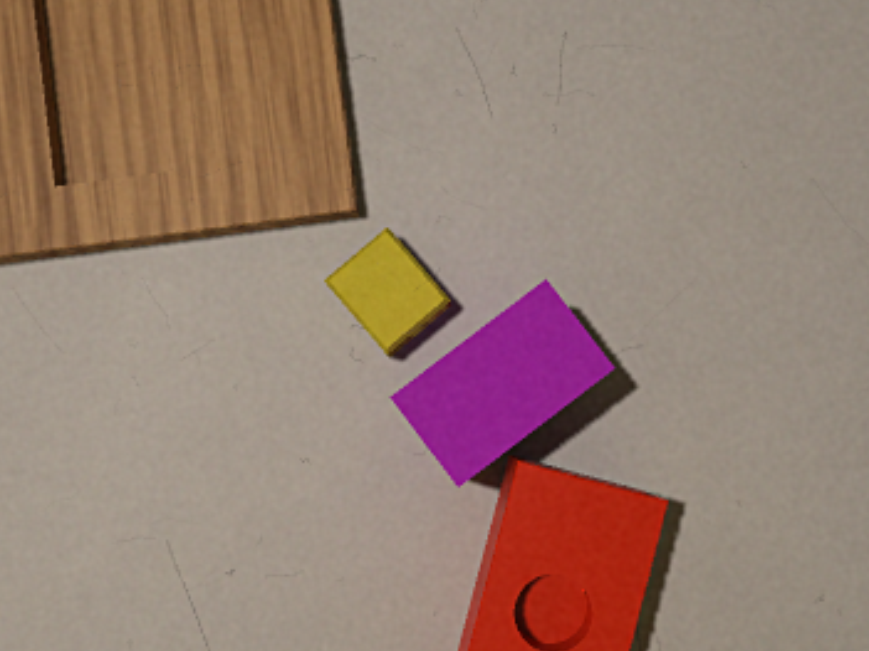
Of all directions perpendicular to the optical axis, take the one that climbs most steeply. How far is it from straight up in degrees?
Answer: About 83 degrees.
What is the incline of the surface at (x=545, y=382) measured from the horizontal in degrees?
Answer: About 0 degrees.
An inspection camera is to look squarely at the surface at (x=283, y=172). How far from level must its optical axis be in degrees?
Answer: About 90 degrees.
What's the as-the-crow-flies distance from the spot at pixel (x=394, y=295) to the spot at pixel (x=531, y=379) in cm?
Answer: About 5.5cm.
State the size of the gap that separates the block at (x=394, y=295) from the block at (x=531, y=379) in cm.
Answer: About 1.3cm.
